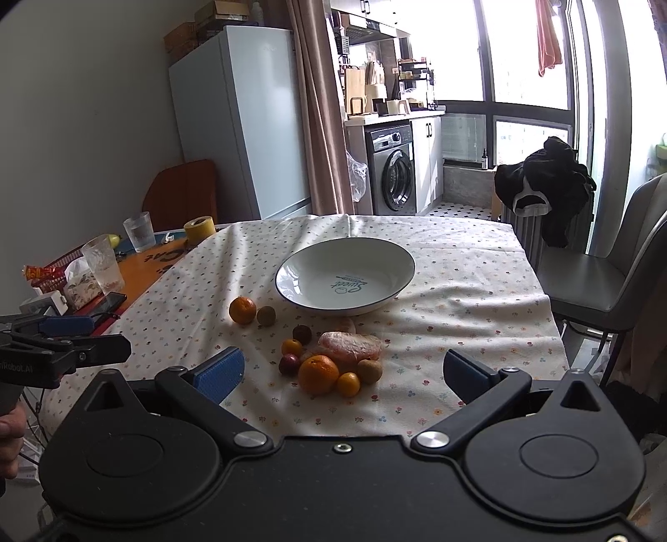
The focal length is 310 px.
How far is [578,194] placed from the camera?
93.1 centimetres

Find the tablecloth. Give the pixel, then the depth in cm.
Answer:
(459, 300), 41.3 cm

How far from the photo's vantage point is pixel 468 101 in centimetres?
236.9

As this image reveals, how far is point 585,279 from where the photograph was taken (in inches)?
34.72

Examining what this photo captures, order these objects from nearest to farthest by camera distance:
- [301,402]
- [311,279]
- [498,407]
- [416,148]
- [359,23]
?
[498,407] < [301,402] < [311,279] < [359,23] < [416,148]

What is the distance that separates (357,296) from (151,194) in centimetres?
133.1

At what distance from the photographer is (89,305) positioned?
534 mm

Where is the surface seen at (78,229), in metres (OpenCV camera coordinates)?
(-1.169, -0.202, 1.000)

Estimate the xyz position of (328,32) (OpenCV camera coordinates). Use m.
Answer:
(-0.065, -1.169, 1.161)

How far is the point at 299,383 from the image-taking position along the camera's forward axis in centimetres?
30.8

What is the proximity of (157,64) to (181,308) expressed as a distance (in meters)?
1.41

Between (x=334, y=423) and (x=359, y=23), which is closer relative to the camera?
(x=334, y=423)

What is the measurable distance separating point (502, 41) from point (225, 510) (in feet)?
10.07

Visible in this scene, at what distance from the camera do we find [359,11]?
1.53 meters

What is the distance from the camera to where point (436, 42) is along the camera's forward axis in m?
2.23

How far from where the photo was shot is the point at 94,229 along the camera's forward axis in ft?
3.53

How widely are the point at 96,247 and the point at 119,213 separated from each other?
87.6 cm

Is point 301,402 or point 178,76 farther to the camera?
point 178,76
